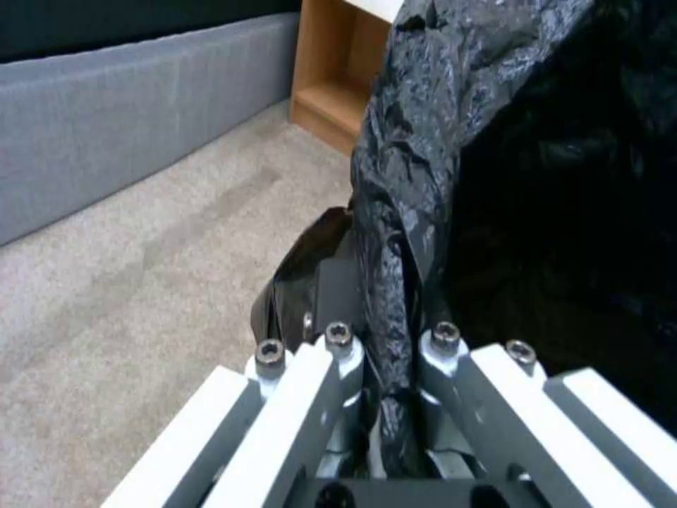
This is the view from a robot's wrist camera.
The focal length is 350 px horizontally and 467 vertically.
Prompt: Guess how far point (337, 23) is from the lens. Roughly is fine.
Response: 100 cm

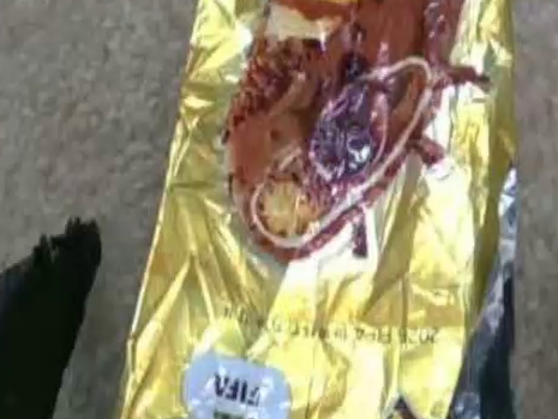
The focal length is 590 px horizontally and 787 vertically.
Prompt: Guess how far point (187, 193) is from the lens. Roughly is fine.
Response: 12 cm

